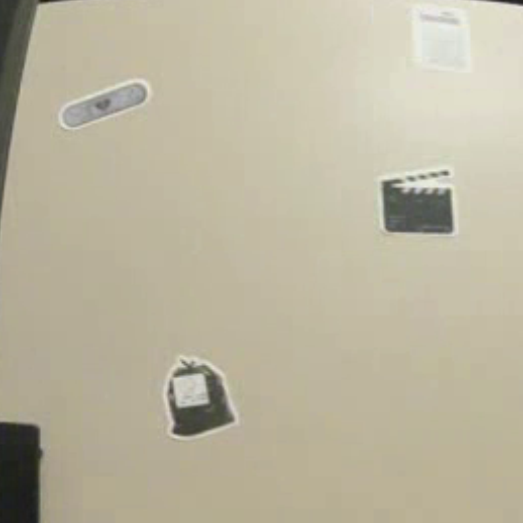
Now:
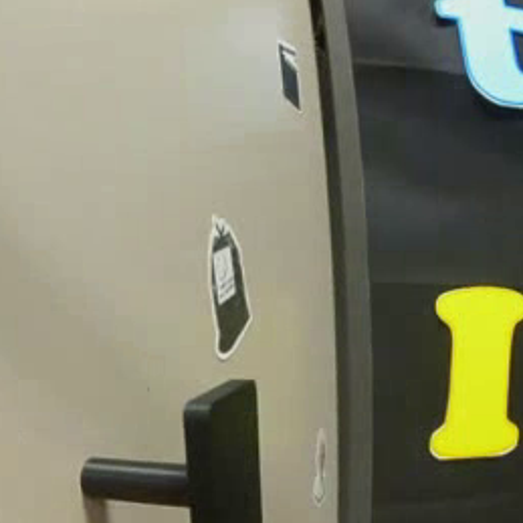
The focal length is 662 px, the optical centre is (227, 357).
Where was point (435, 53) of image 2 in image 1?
out of view
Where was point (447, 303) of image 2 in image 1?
out of view
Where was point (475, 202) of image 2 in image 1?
out of view
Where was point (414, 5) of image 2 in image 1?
out of view
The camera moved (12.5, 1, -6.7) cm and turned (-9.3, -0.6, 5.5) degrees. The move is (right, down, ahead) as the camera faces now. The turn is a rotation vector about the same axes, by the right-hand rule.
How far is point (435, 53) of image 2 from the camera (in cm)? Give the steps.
Same point in image 1: out of view, so can't triangulate
Depth by eye ≈ 90.2 cm
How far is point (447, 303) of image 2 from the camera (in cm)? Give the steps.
Same point in image 1: out of view, so can't triangulate
Depth by eye ≈ 95.6 cm
